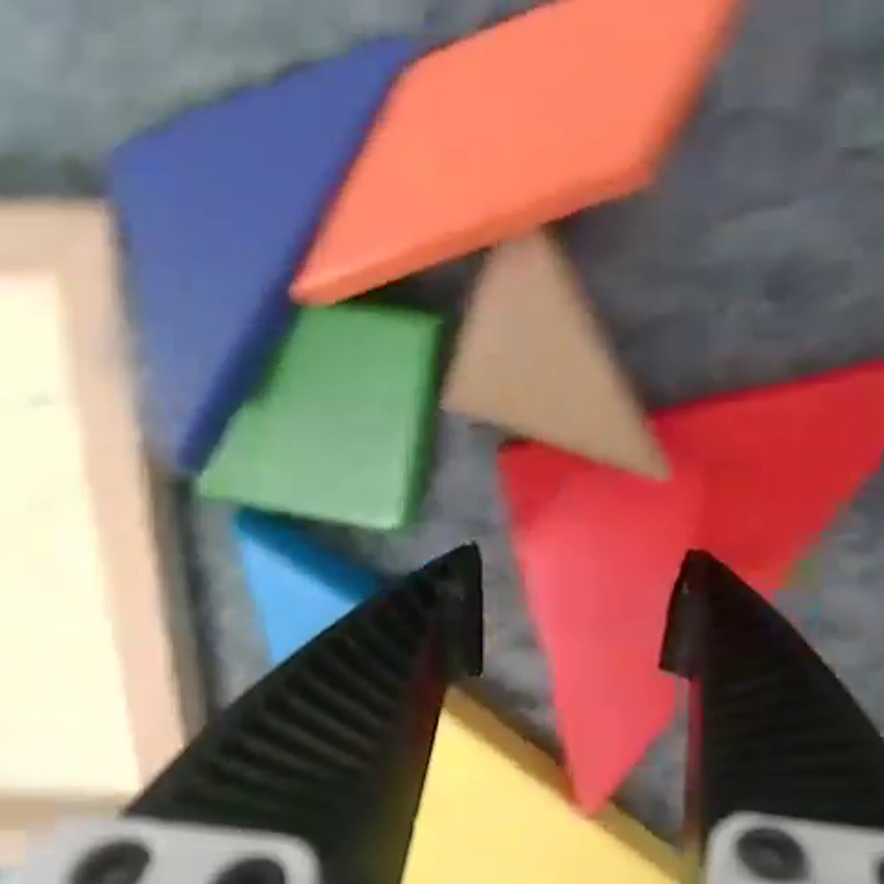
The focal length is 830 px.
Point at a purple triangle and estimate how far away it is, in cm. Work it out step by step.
Position in the image: (232, 240)
Edge pixels: (111, 165), (300, 257)
Span in pixels = √((300 - 111)² + (257 - 165)²) = 210 px
Physical span ≈ 3.1 cm
Depth = focal length · physical span / span in pixels = 830 · 3.1 / 210 = 12.3 cm
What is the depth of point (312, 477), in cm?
13.0
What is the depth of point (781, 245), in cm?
12.4
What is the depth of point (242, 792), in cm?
8.1
